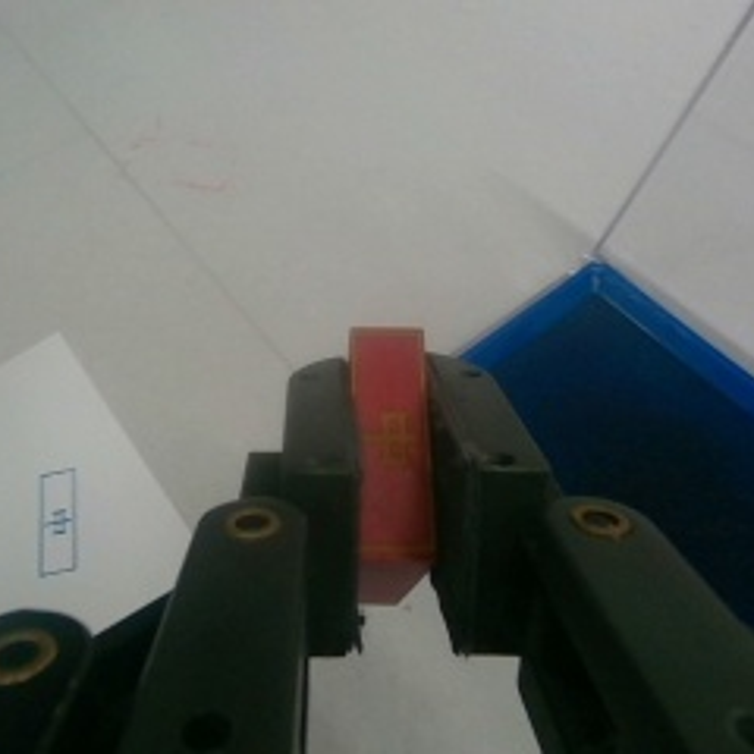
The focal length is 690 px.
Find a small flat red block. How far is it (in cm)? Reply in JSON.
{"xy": [391, 457], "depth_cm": 9.3}
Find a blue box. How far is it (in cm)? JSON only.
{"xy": [724, 472], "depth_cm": 16.7}
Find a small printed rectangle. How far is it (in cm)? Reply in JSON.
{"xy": [58, 523], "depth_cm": 18.7}
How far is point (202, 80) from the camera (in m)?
0.29
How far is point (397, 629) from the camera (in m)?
0.17
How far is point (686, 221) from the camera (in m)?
0.23
